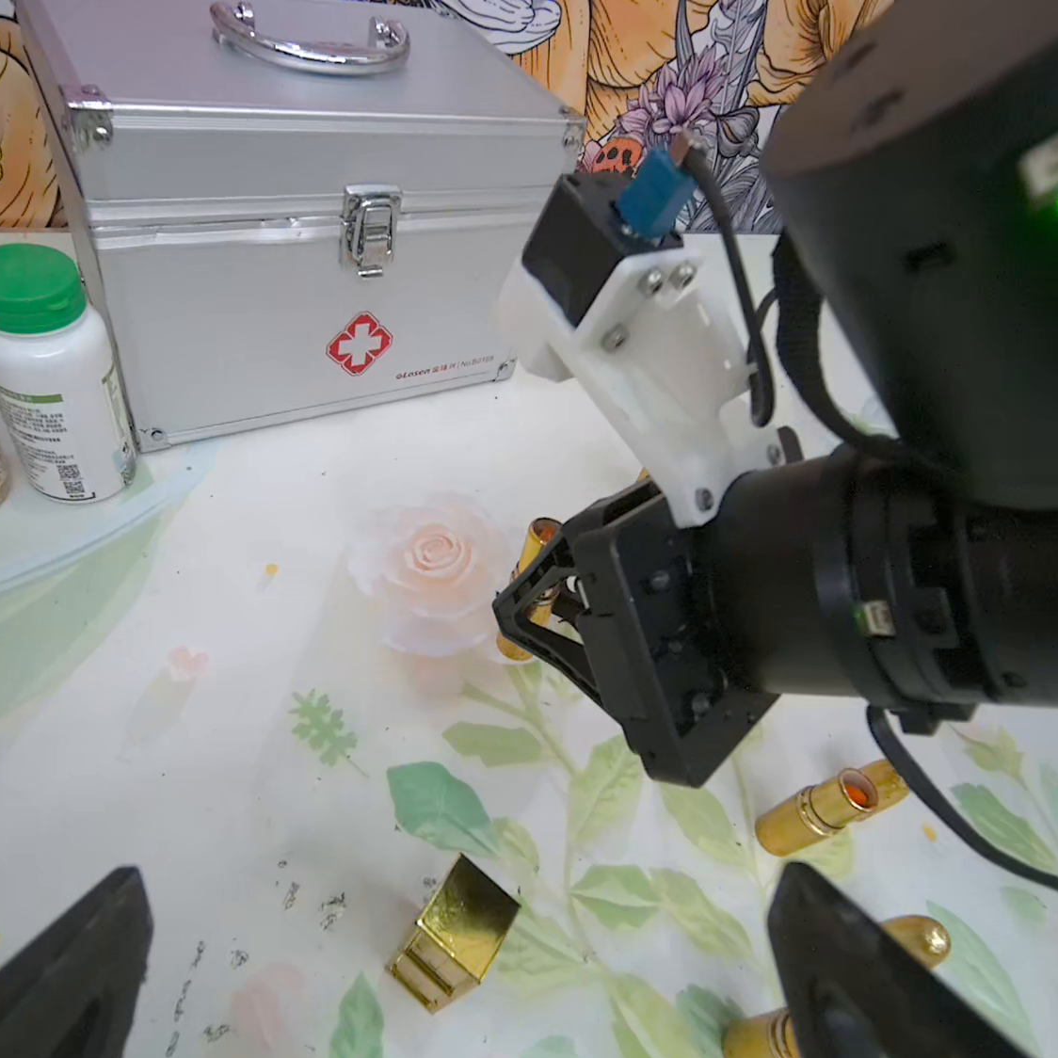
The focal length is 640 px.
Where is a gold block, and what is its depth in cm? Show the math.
Pixel: (446, 954)
Edges: (419, 915), (491, 963)
Size in pixels = sqrt((491 - 419)**2 + (963 - 915)**2) = 87 px
Actual size ~ 2.3 cm
Distance = focal length * actual size / size in pixels = 640 * 2.3 / 87 = 16.9 cm
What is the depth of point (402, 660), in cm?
31.2
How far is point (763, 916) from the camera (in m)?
0.273
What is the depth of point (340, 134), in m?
0.285
